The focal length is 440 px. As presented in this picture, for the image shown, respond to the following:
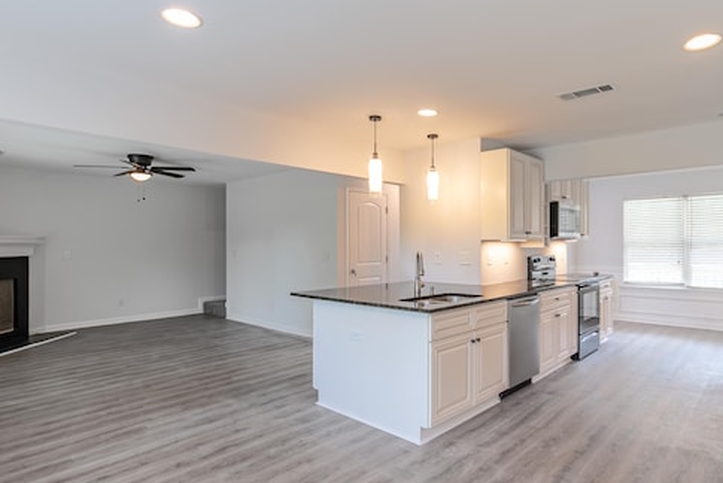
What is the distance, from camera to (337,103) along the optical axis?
3710 millimetres

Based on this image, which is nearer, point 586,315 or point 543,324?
point 543,324

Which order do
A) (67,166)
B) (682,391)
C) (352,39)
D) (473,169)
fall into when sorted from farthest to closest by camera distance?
(67,166), (473,169), (682,391), (352,39)

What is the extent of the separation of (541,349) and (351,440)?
2.20m

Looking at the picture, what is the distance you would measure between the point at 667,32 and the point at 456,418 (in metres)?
2.80

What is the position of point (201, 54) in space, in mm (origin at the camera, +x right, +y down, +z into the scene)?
(-964, -1142, 2918)

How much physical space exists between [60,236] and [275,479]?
21.2 feet

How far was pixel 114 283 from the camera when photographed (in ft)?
25.7

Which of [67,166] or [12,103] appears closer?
[12,103]

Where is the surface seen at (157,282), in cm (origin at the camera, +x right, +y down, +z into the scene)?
(-361, 76, 832)

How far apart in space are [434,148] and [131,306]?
19.7ft

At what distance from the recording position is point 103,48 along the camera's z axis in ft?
9.48

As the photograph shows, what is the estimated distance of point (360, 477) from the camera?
2508 mm

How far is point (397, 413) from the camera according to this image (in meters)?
3.09

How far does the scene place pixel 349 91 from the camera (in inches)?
135

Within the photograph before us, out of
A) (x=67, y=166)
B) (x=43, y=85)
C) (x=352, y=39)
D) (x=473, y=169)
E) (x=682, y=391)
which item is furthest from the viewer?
(x=67, y=166)

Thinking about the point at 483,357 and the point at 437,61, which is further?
the point at 483,357

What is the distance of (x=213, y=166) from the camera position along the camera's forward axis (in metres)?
6.25

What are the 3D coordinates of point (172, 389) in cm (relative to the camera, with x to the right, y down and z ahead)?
(-174, 138, 423)

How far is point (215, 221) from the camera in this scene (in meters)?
9.05

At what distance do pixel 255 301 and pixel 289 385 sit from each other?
3.35 meters

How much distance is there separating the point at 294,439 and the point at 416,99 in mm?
2690

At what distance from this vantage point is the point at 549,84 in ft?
10.3
